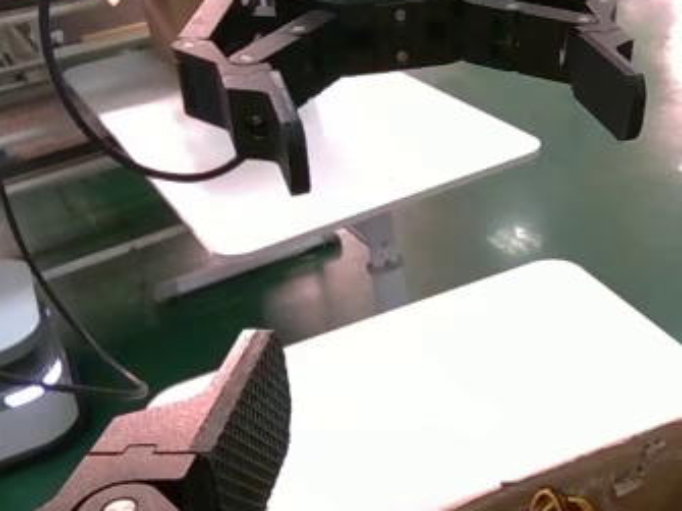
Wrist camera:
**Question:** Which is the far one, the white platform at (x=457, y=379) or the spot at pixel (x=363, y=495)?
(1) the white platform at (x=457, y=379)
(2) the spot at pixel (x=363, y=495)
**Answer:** 1

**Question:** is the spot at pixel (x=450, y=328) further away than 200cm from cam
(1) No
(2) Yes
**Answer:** 1

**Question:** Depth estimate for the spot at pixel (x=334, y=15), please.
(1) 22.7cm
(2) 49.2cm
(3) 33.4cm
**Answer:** 3

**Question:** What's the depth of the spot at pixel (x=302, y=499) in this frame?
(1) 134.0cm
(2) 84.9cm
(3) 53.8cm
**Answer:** 2

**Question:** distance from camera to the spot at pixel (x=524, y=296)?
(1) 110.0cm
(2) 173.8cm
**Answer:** 1

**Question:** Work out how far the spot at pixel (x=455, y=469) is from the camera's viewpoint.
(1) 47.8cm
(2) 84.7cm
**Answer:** 2

